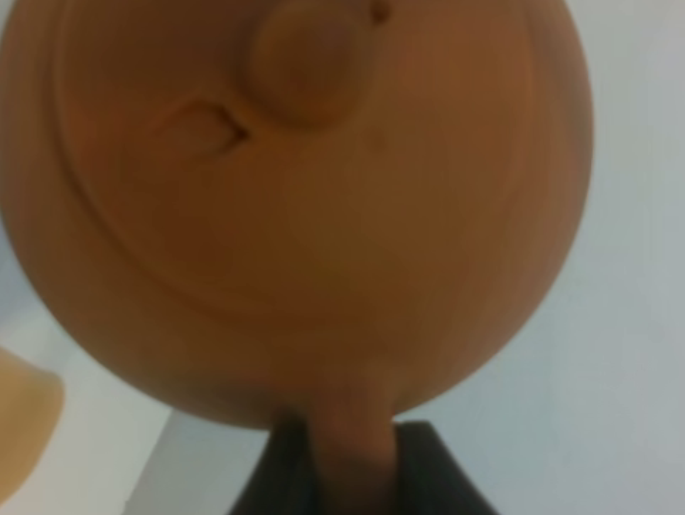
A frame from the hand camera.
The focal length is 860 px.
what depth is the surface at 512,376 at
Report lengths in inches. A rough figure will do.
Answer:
17 inches
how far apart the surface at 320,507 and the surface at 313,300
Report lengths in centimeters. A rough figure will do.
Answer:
3 centimeters
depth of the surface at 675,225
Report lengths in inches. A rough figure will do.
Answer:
16 inches
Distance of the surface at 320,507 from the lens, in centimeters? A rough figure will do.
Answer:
10 centimeters
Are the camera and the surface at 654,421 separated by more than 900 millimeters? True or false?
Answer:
False
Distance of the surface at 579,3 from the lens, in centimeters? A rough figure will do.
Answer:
39 centimeters
